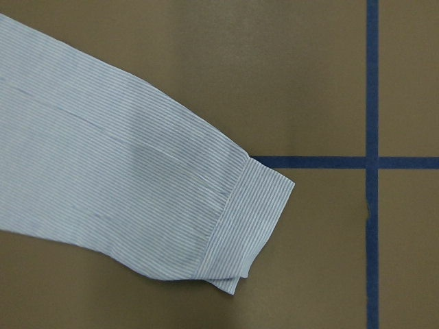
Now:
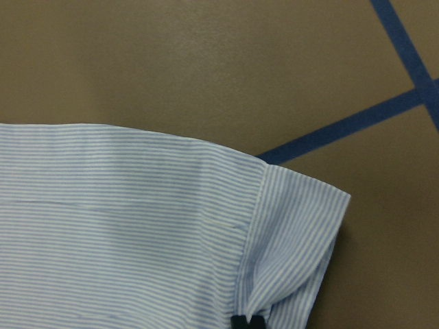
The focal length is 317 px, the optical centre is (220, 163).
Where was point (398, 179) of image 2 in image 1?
[327, 209]
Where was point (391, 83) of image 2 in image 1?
[352, 147]
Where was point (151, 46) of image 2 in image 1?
[206, 46]
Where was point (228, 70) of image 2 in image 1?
[253, 89]
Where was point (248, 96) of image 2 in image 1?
[258, 113]
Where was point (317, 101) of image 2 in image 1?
[301, 137]
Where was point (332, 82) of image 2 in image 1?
[316, 129]
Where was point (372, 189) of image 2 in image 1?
[309, 208]
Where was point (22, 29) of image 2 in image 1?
out of view
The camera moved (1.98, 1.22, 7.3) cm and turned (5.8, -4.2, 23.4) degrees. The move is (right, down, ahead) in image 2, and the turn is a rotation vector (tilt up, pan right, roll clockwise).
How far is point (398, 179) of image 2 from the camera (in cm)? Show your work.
Match in image 1: (327, 209)
Lens distortion: small
Corrected for the turn = (327, 209) rotated by (-5.8, 4.2, -23.4) degrees = (371, 190)
Shift in x = 371 - 398 = -27 px
Pixels from centre = 371 - 220 = 151 px
Depth = (focal length * move right - pixels from centre * move ahead) / shift = (317 * 1.98 - 151 * 7.3) / (-27) = (627.66 - 1102.3) / (-27) = -474.64 / (-27) = 17.6 cm
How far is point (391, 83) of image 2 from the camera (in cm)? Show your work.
Match in image 1: (352, 147)
Lens distortion: small
Corrected for the turn = (352, 147) rotated by (-5.8, 4.2, -23.4) degrees = (367, 121)
Shift in y = 121 - 83 = 38 px
Pixels from centre = 121 - 163 = -42 px
Depth = (focal length * move down - pixels from centre * move ahead) / shift = (317 * 1.22 - (-42) * 7.3) / 38 = (386.74 - (-306.6)) / 38 = 693.34 / 38 = 18.2 cm
